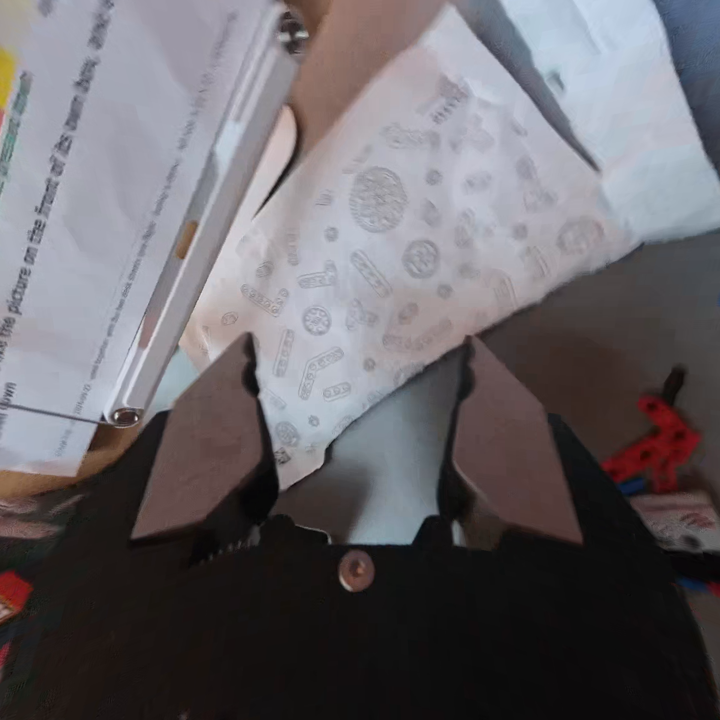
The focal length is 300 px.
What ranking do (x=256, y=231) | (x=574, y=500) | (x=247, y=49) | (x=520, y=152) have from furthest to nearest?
(x=256, y=231)
(x=520, y=152)
(x=247, y=49)
(x=574, y=500)

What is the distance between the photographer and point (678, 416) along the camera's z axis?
0.141 meters

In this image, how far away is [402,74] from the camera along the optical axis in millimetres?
157

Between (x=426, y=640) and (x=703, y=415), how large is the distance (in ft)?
0.584

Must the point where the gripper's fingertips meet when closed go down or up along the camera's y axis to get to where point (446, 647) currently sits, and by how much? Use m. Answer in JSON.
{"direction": "down", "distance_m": 0.055}

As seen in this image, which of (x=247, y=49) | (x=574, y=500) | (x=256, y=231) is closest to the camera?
(x=574, y=500)

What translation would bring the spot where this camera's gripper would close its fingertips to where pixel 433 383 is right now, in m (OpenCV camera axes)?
(0.044, 0.029, 0.027)

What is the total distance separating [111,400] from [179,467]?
12.1 centimetres

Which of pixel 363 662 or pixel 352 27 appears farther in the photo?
pixel 352 27

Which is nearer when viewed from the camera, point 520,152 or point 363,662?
point 363,662

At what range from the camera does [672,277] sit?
14.1 centimetres

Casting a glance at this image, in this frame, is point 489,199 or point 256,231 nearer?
point 489,199

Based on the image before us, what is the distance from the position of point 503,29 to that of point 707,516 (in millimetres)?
253

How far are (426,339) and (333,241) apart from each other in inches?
3.05

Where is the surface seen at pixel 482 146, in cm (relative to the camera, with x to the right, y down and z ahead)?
(6.3, -10.9, 15.4)

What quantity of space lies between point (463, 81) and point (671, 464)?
8.28 inches

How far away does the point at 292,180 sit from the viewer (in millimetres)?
174

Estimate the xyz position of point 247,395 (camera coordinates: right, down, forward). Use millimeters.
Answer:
(-35, 11, 94)

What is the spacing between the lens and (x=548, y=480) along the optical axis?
6.8 cm

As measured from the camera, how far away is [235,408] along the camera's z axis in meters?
0.087

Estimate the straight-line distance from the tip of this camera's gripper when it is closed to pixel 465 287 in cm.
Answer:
6.4

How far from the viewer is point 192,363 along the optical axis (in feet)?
0.794

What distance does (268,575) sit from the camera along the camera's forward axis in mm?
49

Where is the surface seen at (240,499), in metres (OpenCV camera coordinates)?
(-0.026, 0.030, 0.066)

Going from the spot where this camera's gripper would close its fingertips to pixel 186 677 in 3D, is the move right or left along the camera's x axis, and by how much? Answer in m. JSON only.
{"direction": "left", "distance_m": 0.022}

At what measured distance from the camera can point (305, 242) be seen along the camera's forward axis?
178 millimetres

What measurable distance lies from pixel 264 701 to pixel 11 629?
6.73 inches
